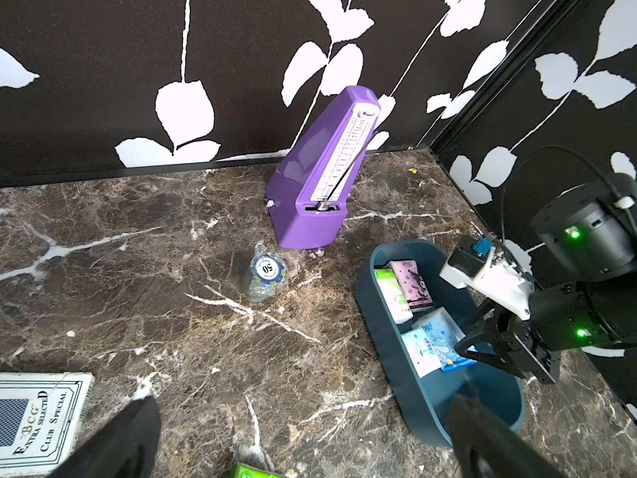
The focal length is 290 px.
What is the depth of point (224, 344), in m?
0.321
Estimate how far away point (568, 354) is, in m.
0.551
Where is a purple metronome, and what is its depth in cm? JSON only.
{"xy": [309, 186], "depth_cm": 36.2}
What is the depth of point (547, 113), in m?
0.606
